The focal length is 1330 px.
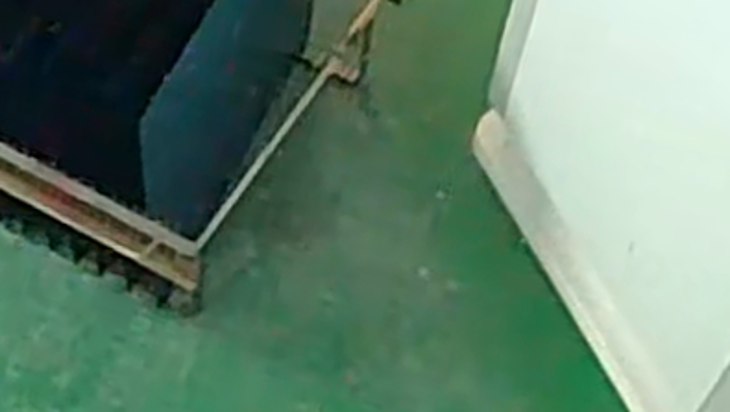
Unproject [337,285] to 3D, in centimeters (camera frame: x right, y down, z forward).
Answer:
(-3.9, 11.0, 186.4)

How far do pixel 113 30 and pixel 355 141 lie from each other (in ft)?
1.740

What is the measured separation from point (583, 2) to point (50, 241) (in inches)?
28.94

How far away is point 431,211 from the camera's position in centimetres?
189.6

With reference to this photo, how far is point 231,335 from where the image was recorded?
174.3 centimetres

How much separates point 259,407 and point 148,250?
0.823ft

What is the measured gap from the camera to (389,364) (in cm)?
176.5

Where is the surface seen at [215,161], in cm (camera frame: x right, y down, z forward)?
(-18.7, -5.5, 166.5)

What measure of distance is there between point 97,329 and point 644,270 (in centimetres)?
67.8

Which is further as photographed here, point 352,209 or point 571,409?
point 352,209

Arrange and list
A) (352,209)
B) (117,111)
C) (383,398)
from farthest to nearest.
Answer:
(352,209), (383,398), (117,111)

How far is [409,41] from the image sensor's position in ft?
6.546

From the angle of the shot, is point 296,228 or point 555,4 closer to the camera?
point 555,4

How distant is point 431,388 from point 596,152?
36.2 centimetres

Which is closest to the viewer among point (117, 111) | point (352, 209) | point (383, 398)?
point (117, 111)

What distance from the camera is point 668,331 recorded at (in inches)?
64.35

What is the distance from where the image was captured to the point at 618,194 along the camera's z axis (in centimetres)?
164.4

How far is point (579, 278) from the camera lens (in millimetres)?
1805

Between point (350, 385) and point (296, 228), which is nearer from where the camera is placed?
point (350, 385)

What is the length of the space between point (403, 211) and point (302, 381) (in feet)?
1.007

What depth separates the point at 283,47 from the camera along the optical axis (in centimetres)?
183.1

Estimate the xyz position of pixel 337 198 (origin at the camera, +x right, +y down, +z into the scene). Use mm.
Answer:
(-40, -11, 1934)

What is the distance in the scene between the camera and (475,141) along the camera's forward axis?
79.03 inches
